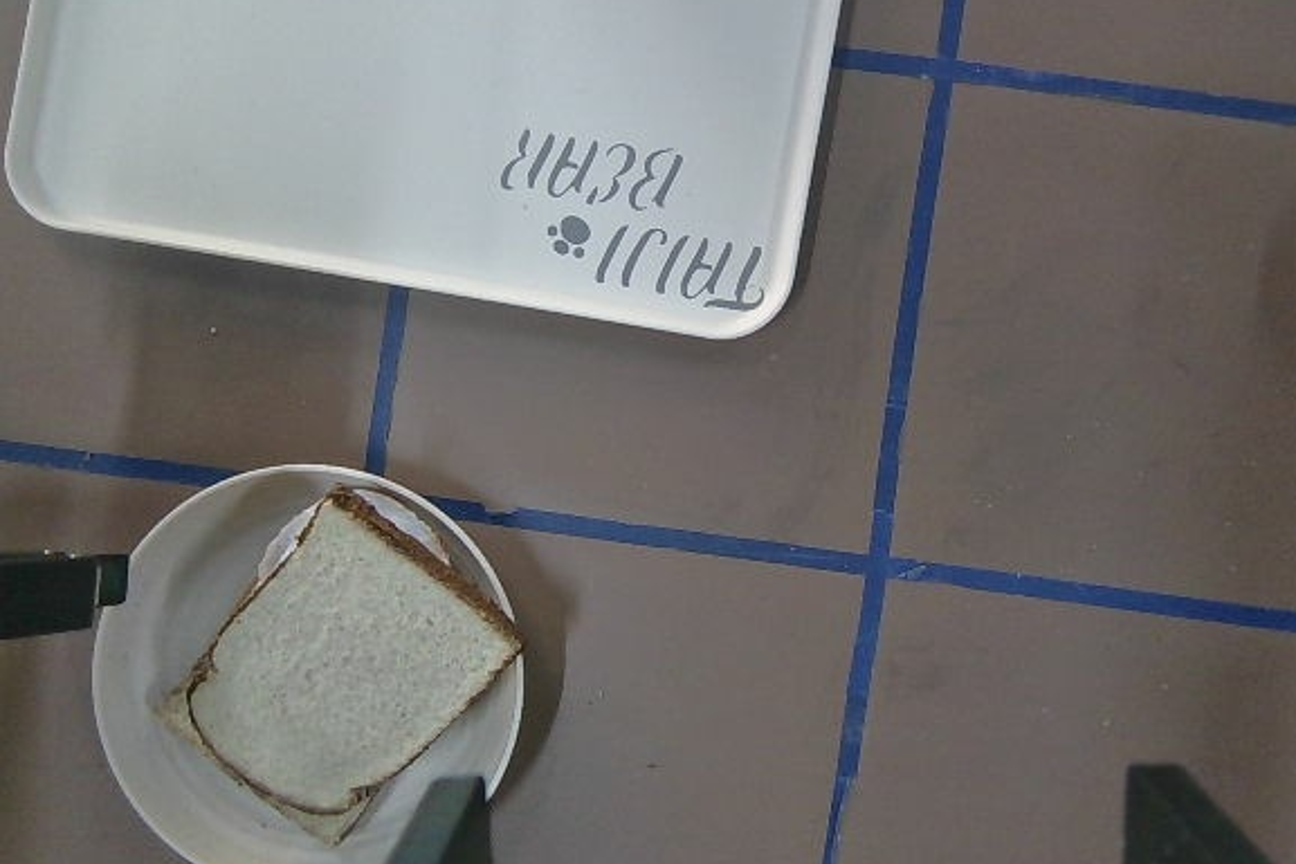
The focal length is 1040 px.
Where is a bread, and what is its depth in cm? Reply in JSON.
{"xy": [351, 654], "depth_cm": 46.2}
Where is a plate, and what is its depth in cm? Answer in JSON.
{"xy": [192, 568], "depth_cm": 49.5}
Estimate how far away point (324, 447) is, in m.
0.506
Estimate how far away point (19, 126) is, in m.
0.496
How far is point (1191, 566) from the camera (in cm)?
49.7
